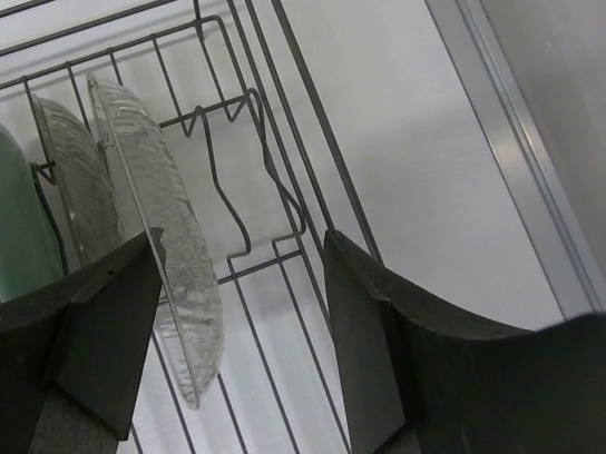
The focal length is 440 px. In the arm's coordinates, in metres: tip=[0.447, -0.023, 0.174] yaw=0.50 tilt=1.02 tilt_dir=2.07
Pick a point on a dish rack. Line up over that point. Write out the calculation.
Dish rack: pixel (225, 36)
Going straight down, the gripper lands at: (252, 244)
Offset right in the picture ≈ -0.021 m
Offset up in the picture ≈ 0.148 m
Picture right, in the arm's axes = (cos(yaw), sin(yaw)) = (cos(0.50), sin(0.50)) = (0.878, 0.479)
Picture up, in the arm's axes = (-sin(yaw), cos(yaw)) = (-0.479, 0.878)
Move = offset right × picture right + offset up × picture up = -0.021 × (0.878, 0.479) + 0.148 × (-0.479, 0.878) = (-0.089, 0.120) m
Target = tip + move = (0.447, -0.023) + (-0.089, 0.120) = (0.358, 0.097) m
Distance to move = √((-0.089)² + 0.120²) = 0.149 m
Already lined up (within 0.02 m)? 0.149 ≥ 0.02, so no
